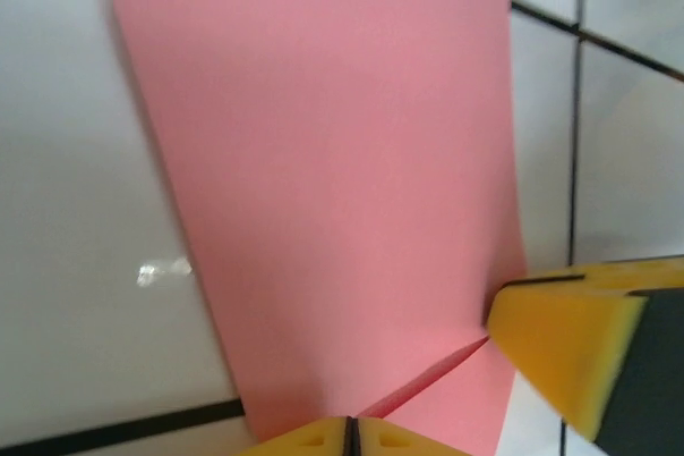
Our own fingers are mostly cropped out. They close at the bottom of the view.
How far apart are the jaw tips and the pink sheet at (x=334, y=133)? Tell me briefly.
=> About 65 mm.
